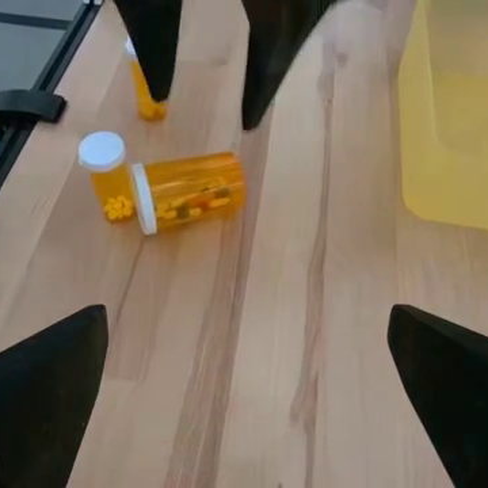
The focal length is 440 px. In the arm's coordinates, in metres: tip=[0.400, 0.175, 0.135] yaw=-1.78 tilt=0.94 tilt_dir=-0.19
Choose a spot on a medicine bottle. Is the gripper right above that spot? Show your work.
Medicine bottle: at (102, 147)
Going straight down, the gripper lands at: (233, 431)
Error right in the picture ≈ -0.072 m
Error up in the picture ≈ 0.141 m
Picture right, in the arm's axes = (cos(yaw), sin(yaw)) = (cos(-1.78), sin(-1.78)) = (-0.208, -0.978)
Picture up, in the arm's axes = (-sin(yaw), cos(yaw)) = (0.978, -0.208)
Move = error right × picture right + error up × picture up = -0.072 × (-0.208, -0.978) + 0.141 × (0.978, -0.208) = (0.153, 0.041) m
New position = tip + move = (0.400, 0.175) + (0.153, 0.041) = (0.553, 0.216) m
Length of the move = √(0.153² + 0.041²) = 0.158 m
Lined up (within 0.02 m)? 0.158 ≥ 0.02, so no
